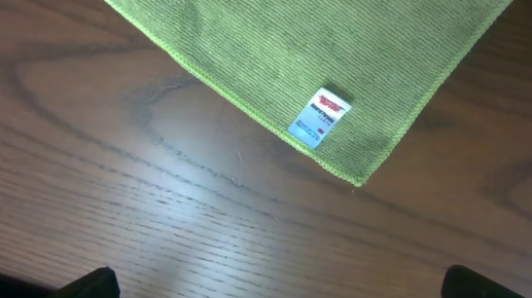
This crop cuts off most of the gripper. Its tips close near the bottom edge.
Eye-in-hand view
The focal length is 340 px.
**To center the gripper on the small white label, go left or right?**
right

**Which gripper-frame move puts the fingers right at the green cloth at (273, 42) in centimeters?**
left by 0.2, up by 5.8, forward by 14.1

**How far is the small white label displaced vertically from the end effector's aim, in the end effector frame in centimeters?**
up by 2.0

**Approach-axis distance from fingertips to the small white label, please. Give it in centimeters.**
13.0

